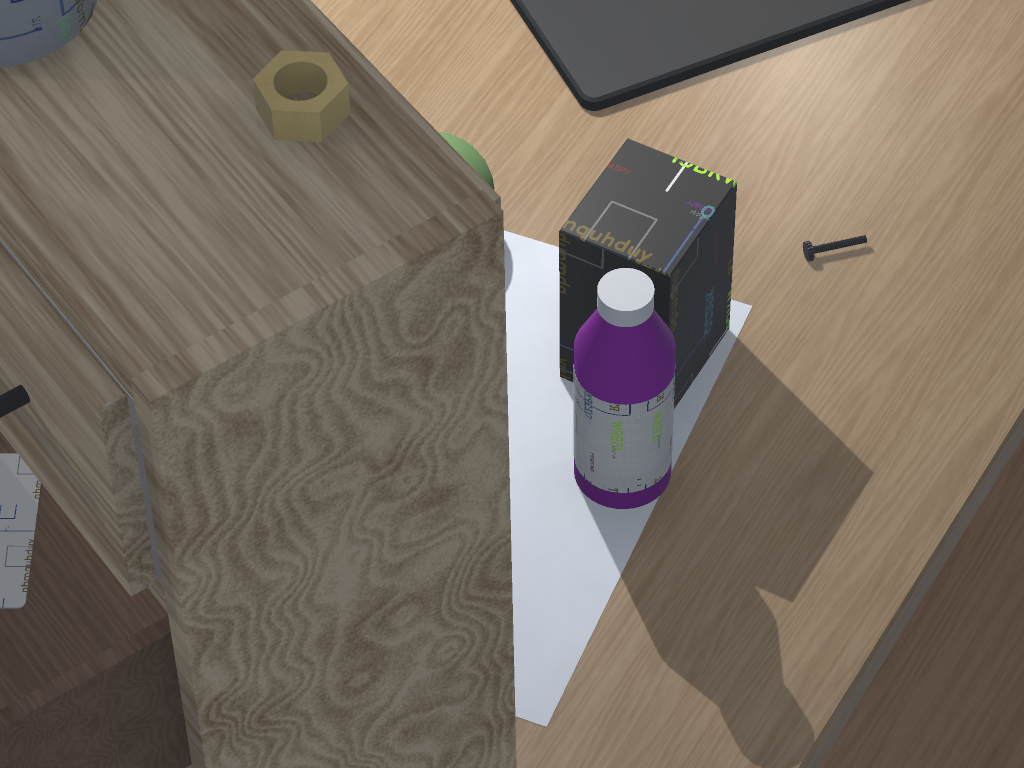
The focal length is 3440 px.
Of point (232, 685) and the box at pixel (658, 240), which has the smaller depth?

point (232, 685)

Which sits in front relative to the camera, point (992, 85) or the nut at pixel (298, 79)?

the nut at pixel (298, 79)

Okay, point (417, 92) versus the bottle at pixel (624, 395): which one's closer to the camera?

the bottle at pixel (624, 395)

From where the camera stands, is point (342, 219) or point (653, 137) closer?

point (342, 219)

